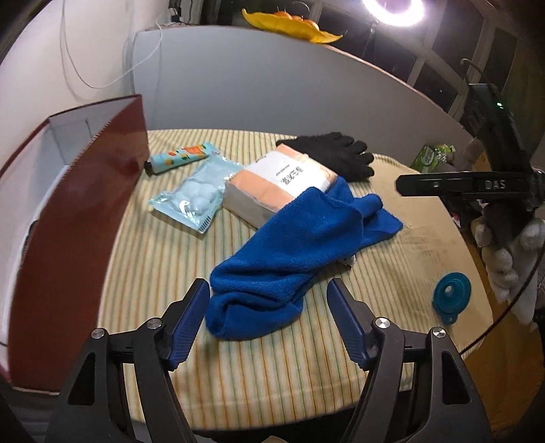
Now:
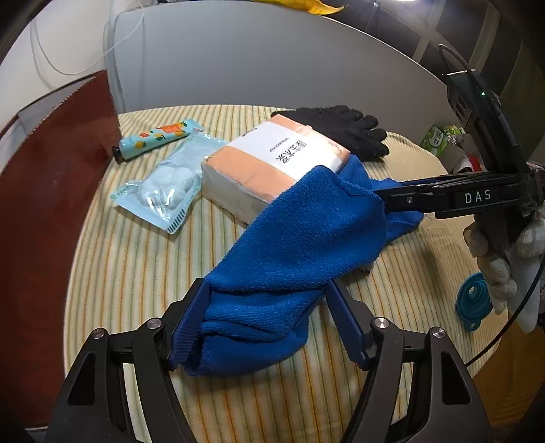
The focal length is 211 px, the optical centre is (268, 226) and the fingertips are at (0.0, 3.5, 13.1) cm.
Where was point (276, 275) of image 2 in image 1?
[280, 260]
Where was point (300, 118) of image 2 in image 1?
[300, 146]
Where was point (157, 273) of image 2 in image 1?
[189, 261]
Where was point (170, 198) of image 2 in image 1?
[198, 207]
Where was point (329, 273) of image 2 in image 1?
[317, 261]
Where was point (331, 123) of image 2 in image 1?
[325, 149]
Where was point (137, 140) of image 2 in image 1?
[166, 158]
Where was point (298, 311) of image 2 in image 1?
[295, 287]
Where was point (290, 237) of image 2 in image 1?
[290, 234]
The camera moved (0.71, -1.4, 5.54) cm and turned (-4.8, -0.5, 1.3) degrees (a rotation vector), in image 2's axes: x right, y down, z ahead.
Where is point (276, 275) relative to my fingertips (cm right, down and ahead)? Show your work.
Same point in image 1: (280, 260)
Lens distortion: small
With the camera's turn undone = (280, 260) rotated by (4.8, 0.5, -1.3) degrees = (282, 242)
Parallax in y = 242 - 275 = -33 px
Pixels from centre = 242 - 226 = 16 px
Depth = (focal length · move down - pixels from centre · move ahead) / parallax = (211 · (-1.4) - 16 · 5.54) / (-33) = (-295.4 - 88.64) / (-33) = -384.04 / (-33) = 11.6 cm
Right of the camera = (x - centre x) · depth / focal length = (276 - 268) · 11.6 / 211 = 0.4 cm
Down from the camera = (y - centre y) · depth / focal length = (275 - 226) · 11.6 / 211 = 2.7 cm
From the fingertips = (right, down, depth) - fingertips = (0.4, 2.7, 11.6) - (0.0, 3.5, 13.1) = (0.4, -0.8, -1.5) cm
Would closing now pinch that exact spot? maybe
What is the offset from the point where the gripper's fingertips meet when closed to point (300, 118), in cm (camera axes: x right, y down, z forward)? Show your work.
Same point in image 1: (300, 146)
Lens distortion: too large to triangulate
Depth ≈ 23.7 cm
Right of the camera ≈ 4.0 cm
Down from the camera ≈ -13.6 cm
From the fingertips = (right, down, depth) - fingertips = (4.0, -13.6, 23.7) - (0.0, 3.5, 13.1) = (4.0, -17.1, 10.6) cm
Would closing now pinch that exact spot? no
